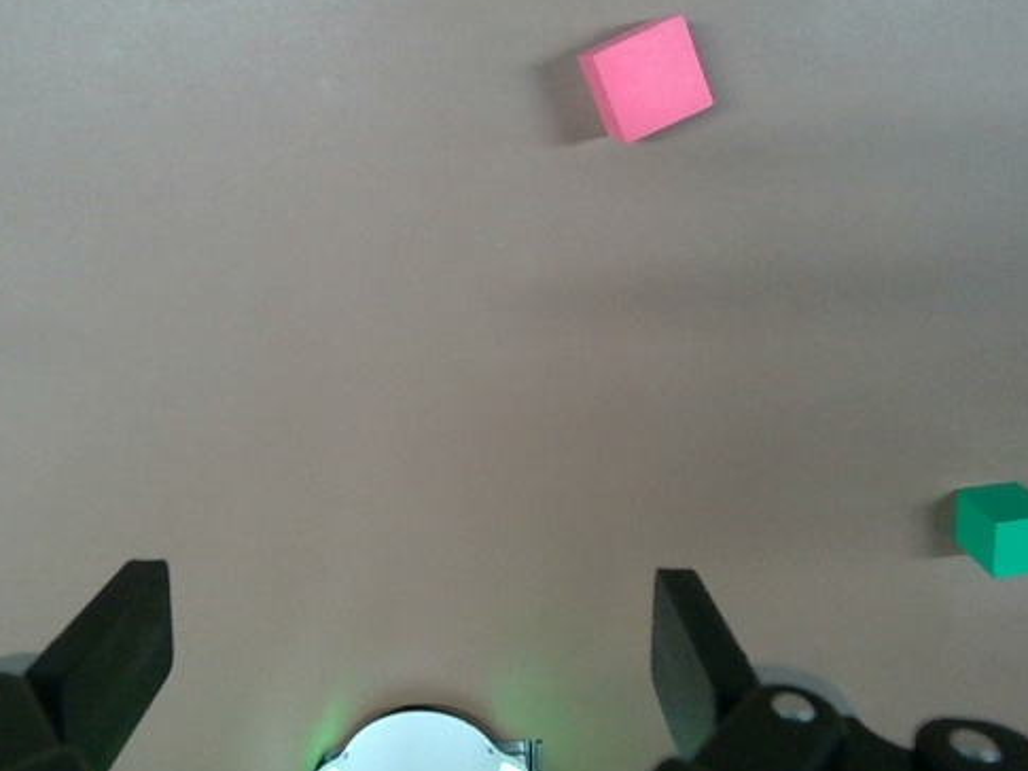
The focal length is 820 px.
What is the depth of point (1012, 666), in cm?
70.7
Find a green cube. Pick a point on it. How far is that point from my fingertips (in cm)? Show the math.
Where the fingertips would meet: at (412, 614), depth ≈ 16.4 cm
Green cube: at (1005, 526), depth ≈ 60.9 cm
Ahead = object depth − fingertip depth = 60.9 − 16.4 = 44.5 cm
Right of the fingertips ≈ 41.6 cm
Down from the fingertips ≈ 10.5 cm
Total distance = √(ahead² + right² + down²) = √(44.5² + 41.6² + 10.5²) = 61.8 cm
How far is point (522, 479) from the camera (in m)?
0.647
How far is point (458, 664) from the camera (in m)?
0.697
